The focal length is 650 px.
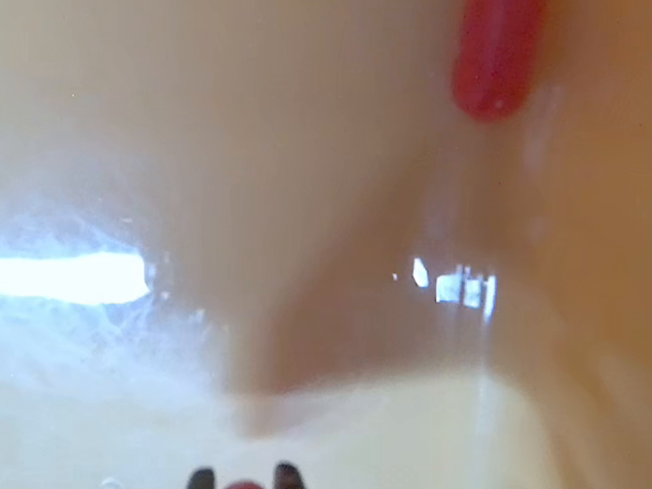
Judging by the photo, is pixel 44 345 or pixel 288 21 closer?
pixel 288 21

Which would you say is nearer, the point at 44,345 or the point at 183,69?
the point at 183,69

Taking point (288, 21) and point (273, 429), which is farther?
point (273, 429)

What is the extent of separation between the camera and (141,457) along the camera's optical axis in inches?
4.79

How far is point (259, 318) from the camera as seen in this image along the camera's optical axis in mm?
109

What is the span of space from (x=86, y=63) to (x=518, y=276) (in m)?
0.07

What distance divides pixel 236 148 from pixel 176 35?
0.02 m

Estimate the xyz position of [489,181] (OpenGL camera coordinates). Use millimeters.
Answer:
(23, 9, -98)

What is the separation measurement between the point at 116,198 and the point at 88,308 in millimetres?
20

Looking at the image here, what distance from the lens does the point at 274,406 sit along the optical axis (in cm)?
11.7

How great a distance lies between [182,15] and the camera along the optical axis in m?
0.09

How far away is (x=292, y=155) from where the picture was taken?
0.314ft

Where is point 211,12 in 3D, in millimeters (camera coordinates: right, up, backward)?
(-16, 30, -85)

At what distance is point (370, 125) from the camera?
9.4 cm

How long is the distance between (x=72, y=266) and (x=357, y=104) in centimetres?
5.1

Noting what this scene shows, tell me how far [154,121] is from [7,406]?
0.192 ft

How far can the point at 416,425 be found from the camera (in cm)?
12.0

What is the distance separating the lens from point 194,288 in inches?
4.16

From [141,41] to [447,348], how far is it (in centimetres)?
6.6

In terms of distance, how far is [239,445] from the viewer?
0.12m

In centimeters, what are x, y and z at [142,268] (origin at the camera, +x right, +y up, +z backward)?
(-3.0, -0.3, -10.3)
